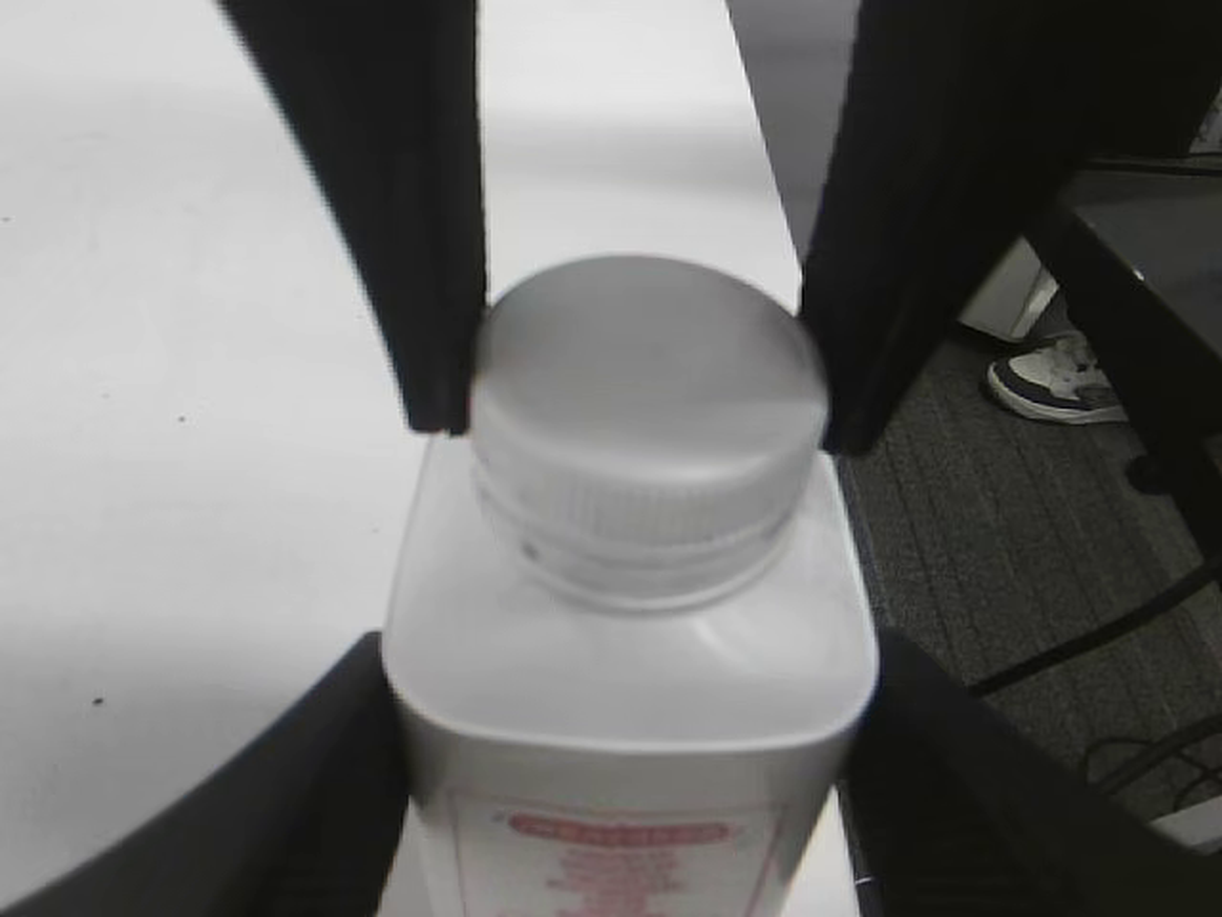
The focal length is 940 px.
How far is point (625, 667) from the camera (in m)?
0.098
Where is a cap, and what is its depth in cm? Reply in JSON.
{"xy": [652, 411], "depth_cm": 9.2}
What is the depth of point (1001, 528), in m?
1.119
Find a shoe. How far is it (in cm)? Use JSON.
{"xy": [1062, 375], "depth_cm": 127.8}
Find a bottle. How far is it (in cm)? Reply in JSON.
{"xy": [631, 650], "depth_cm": 9.9}
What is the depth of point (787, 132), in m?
0.585
